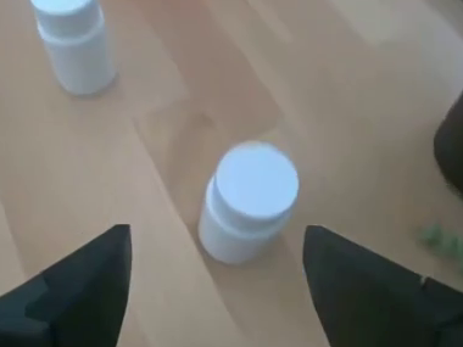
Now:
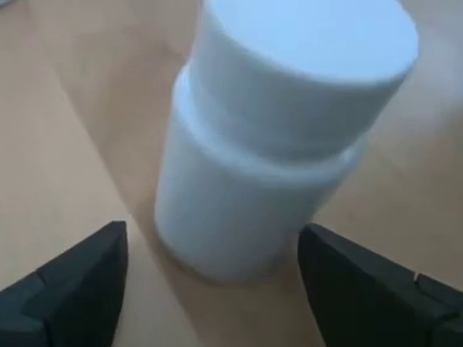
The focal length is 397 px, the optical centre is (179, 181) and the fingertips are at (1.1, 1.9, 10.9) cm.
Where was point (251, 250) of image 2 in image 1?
[242, 255]
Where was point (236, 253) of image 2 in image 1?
[236, 256]
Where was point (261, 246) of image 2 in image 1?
[246, 254]
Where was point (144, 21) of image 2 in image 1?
[192, 95]
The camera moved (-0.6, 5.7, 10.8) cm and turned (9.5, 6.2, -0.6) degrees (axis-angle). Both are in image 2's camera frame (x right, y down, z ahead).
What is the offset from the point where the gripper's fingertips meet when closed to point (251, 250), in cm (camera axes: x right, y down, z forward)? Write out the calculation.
Same point in image 1: (242, 255)
Lens distortion: small
Corrected for the turn = (242, 255) rotated by (-9.5, -6.2, 0.6) degrees = (199, 325)
Disparity in y = 325 − 250 = 75 px
Pixels from centre = 325 − 181 = 144 px
Depth = (focal length × move down − pixels from centre × move ahead) ÷ disparity = (397 × 5.7 − 144 × 10.8) ÷ 75 = (2262.9 − 1555.2) ÷ 75 = 707.7 ÷ 75 = 9.4 cm
Right of the camera = (x − centre x) × depth ÷ focal length = (251 − 179) × 9.4 ÷ 397 = 1.7 cm
Down from the camera = (y − centre y) × depth ÷ focal length = (250 − 181) × 9.4 ÷ 397 = 1.6 cm
Offset = (right, down, depth) − fingertips = (1.7, 1.6, 9.4) − (1.1, 1.9, 10.9) = (0.6, -0.3, -1.5) cm
Would closing now pinch that exact spot? yes
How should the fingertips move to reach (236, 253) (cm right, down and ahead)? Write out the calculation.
Same point in image 1: (236, 256)
Lens distortion: small
Corrected for the turn = (236, 256) rotated by (-9.5, -6.2, 0.6) degrees = (193, 326)
Disparity in y = 326 − 253 = 73 px
Pixels from centre = 326 − 181 = 145 px
Depth = (focal length × move down − pixels from centre × move ahead) ÷ disparity = (397 × 5.7 − 145 × 10.8) ÷ 73 = (2262.9 − 1566) ÷ 73 = 696.9 ÷ 73 = 9.5 cm
Right of the camera = (x − centre x) × depth ÷ focal length = (236 − 179) × 9.5 ÷ 397 = 1.4 cm
Down from the camera = (y − centre y) × depth ÷ focal length = (253 − 181) × 9.5 ÷ 397 = 1.7 cm
Offset = (right, down, depth) − fingertips = (1.4, 1.7, 9.5) − (1.1, 1.9, 10.9) = (0.3, -0.2, -1.4) cm
Would closing now pinch that exact spot? yes
